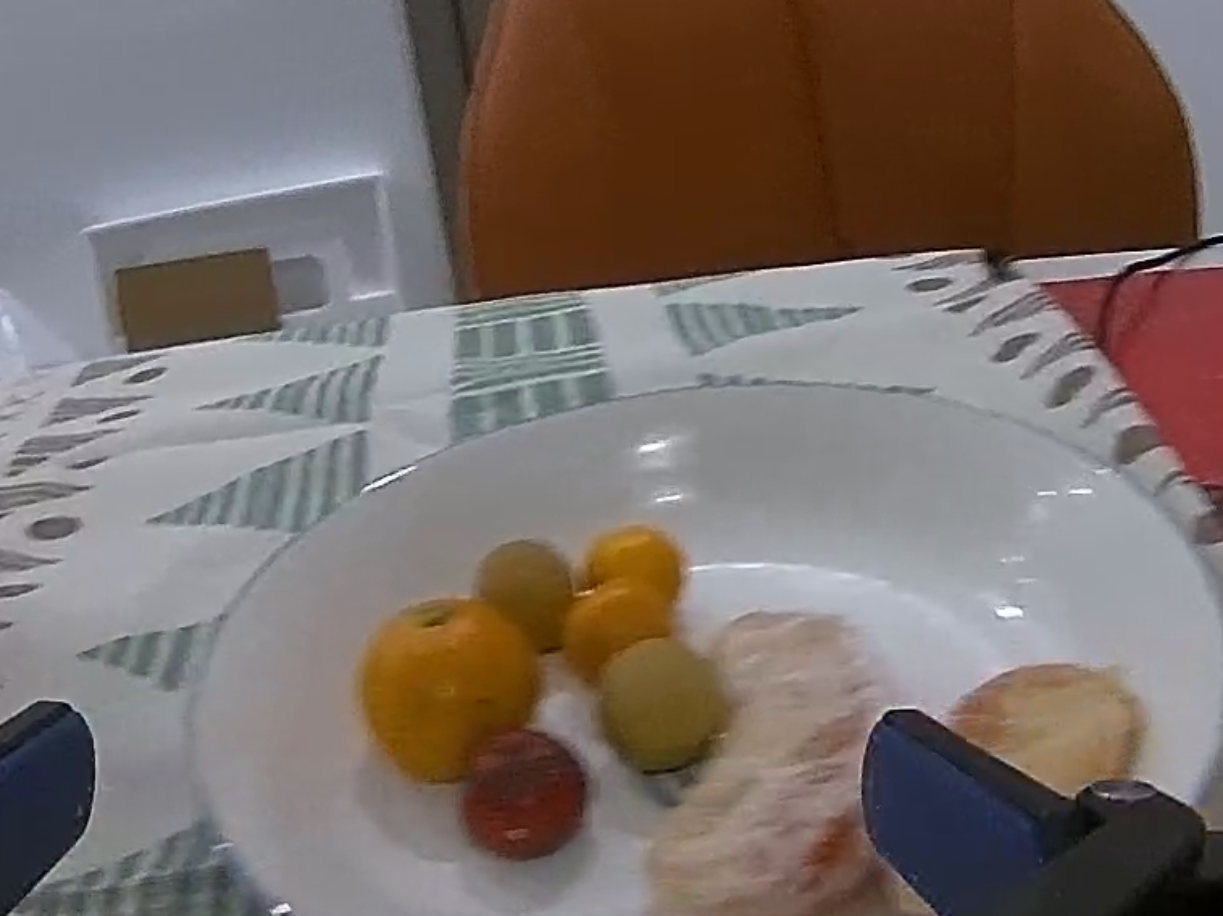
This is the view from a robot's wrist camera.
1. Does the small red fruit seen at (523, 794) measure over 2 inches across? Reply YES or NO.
NO
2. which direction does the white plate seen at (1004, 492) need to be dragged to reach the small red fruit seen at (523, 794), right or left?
left
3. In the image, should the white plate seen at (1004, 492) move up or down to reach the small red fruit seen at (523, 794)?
down
